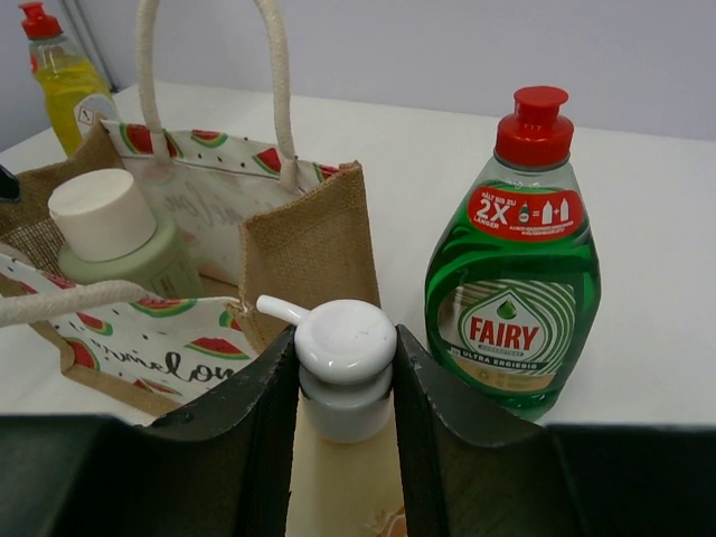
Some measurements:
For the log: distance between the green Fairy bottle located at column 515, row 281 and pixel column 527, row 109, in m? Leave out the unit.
0.079

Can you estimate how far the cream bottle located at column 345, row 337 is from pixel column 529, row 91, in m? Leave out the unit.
0.126

